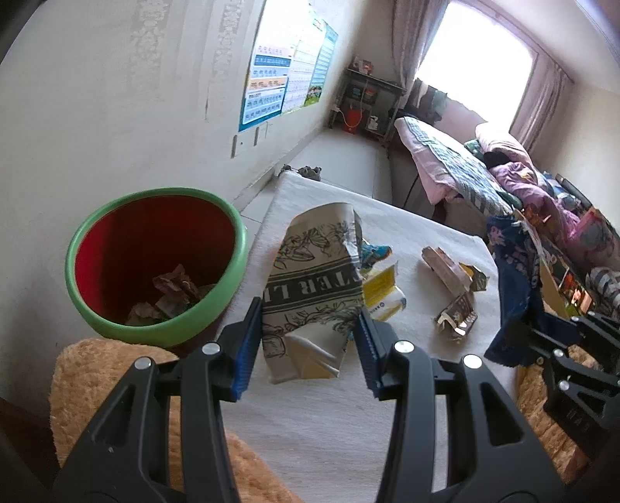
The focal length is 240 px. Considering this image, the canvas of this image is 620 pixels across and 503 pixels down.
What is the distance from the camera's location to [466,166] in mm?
1015

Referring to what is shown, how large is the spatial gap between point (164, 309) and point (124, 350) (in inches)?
8.89

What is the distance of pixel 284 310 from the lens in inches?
4.36

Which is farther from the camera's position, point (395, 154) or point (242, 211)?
point (395, 154)

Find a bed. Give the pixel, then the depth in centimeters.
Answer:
[446,162], 83.8 centimeters

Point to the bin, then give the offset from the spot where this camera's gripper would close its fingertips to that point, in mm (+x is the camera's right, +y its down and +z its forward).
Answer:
(155, 266), offset (-276, 8, 236)

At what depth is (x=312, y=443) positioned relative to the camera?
0.159 metres

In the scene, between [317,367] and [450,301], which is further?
[450,301]

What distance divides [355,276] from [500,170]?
5.776ft

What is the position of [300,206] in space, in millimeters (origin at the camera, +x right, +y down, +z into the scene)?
(-13, -63, 407)

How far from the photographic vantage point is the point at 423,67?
6.502ft

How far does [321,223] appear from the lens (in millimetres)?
118

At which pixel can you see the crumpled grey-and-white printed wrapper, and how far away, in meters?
(314,288), 0.111 meters

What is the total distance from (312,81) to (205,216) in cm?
134.3

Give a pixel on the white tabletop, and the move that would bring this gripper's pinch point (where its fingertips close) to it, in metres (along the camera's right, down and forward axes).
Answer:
[318,418], offset (0.010, 0.130, 0.049)

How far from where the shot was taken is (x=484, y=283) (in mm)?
332

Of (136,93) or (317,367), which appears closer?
(317,367)

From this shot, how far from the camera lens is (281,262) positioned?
120 mm

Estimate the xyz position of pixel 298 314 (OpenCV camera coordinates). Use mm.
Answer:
(-4, 33, 109)

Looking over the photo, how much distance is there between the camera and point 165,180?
500 millimetres

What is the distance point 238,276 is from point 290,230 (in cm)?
14.3
